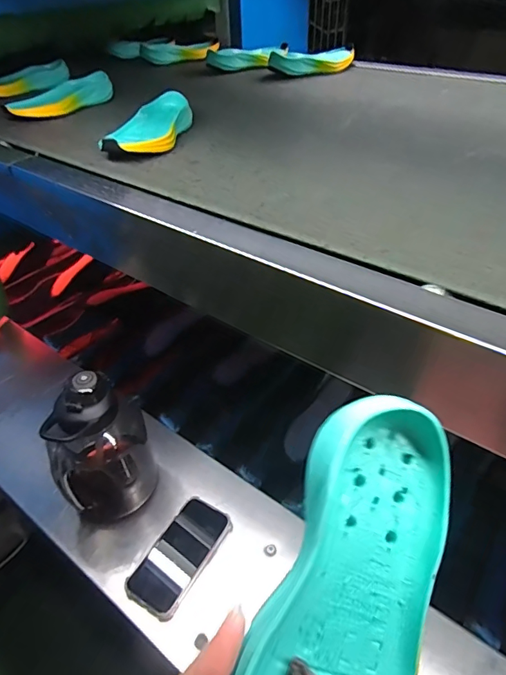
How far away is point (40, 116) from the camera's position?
0.80 meters

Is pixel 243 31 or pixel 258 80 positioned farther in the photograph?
pixel 243 31

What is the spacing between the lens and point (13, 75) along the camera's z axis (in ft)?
3.14

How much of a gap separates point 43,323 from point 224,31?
3.003 ft

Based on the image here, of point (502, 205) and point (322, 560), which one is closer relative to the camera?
point (322, 560)

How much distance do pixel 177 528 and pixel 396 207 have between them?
516mm

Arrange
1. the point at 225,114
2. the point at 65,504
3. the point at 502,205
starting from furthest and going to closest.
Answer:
the point at 225,114 > the point at 65,504 > the point at 502,205

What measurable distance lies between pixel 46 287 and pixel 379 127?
0.93 m

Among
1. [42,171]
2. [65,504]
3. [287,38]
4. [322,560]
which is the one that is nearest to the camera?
[322,560]

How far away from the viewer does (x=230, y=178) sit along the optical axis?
568 millimetres

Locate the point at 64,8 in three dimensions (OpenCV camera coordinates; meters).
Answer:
(-0.361, -0.628, 0.879)

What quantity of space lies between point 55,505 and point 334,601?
1.949 ft

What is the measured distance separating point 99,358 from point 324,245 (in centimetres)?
89.4

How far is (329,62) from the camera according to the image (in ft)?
3.22

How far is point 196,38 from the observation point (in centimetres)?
127.0

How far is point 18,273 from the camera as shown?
4.230ft

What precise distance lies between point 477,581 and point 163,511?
0.46 meters

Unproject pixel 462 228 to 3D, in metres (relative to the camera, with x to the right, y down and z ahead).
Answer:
(0.206, -0.106, 0.452)

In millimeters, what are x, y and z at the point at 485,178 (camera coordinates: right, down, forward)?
(285, -194, 563)

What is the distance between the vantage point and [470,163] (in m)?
0.60

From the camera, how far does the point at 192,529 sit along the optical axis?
659 mm

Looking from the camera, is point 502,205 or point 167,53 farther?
point 167,53

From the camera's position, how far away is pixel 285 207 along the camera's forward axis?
50.3 centimetres
